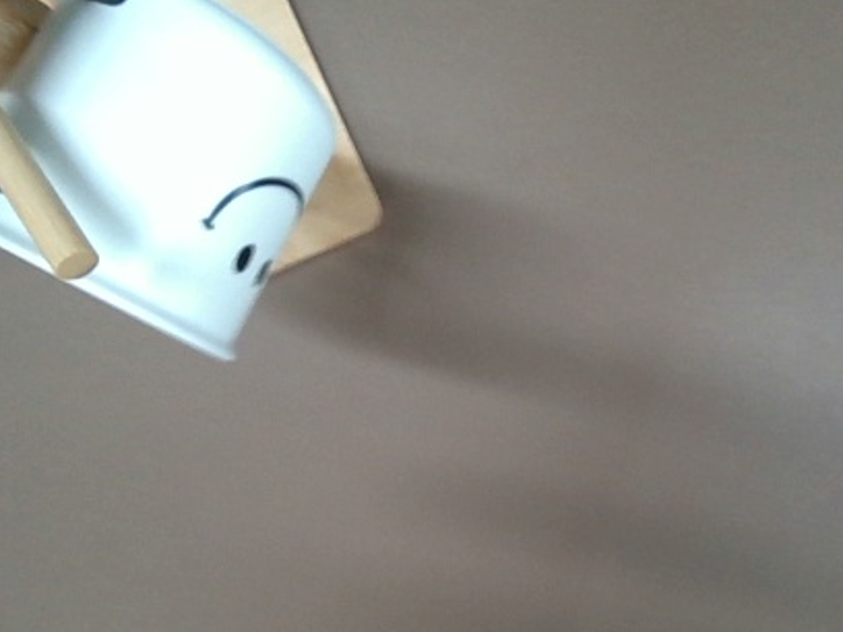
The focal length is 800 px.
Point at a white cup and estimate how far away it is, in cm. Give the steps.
Position in the image: (180, 137)
Edges: (85, 289), (225, 8)
Size in pixels = sqrt((225 - 85)**2 + (289 - 8)**2) = 314 px
Physical size ~ 8.5 cm
Depth = focal length * physical size / size in pixels = 800 * 8.5 / 314 = 21.7 cm
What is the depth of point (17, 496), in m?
0.512
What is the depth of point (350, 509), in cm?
53.3
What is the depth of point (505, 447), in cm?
53.6
